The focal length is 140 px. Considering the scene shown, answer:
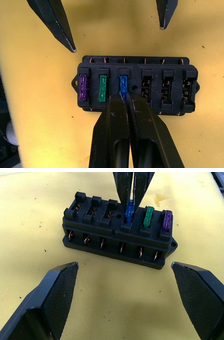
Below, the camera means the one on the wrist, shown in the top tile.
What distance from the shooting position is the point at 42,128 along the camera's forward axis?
0.469 ft

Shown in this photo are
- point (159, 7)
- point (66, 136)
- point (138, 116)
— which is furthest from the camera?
point (66, 136)

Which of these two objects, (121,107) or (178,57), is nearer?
(121,107)

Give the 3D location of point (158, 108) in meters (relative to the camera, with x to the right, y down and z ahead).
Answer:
(0.037, 0.019, 0.112)

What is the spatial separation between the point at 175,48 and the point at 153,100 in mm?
51

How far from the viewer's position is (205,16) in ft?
0.383

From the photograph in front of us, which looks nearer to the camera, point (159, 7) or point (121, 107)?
point (121, 107)

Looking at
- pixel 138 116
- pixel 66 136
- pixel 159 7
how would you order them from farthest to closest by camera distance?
pixel 66 136, pixel 159 7, pixel 138 116

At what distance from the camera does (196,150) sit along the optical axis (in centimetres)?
12.9

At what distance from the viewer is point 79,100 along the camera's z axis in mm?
113

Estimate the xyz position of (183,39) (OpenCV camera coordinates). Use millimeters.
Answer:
(62, -39, 121)

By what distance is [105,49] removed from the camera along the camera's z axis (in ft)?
0.419

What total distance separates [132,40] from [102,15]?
0.113 feet

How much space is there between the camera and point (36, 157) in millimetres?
148

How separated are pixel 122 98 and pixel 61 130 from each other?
83 mm

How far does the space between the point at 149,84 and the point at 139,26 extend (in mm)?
52

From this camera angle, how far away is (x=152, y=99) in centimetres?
11.1

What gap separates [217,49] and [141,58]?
6.6cm

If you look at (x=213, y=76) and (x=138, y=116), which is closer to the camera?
(x=138, y=116)

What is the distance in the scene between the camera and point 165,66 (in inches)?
4.23

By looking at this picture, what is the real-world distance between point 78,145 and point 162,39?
128mm

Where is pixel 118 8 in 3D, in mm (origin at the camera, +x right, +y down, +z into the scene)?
(6, -67, 123)

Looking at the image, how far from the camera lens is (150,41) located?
0.406ft
